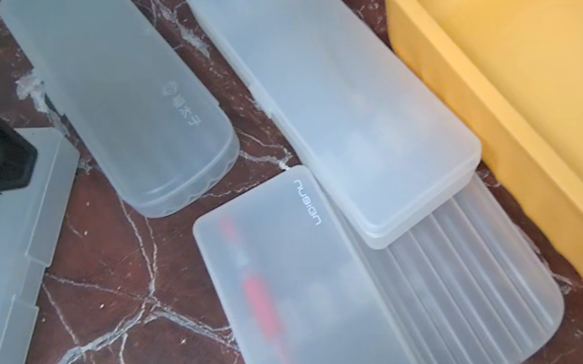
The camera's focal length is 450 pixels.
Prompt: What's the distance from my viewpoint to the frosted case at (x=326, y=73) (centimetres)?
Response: 24.4 centimetres.

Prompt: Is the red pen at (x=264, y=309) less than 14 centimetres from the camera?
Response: No.

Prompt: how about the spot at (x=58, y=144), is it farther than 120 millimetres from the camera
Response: Yes.

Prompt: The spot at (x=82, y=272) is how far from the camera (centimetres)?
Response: 26.9 centimetres.

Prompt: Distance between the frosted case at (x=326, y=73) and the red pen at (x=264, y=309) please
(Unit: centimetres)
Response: 11.9 centimetres.

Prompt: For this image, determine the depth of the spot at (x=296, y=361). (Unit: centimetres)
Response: 19.9 centimetres.

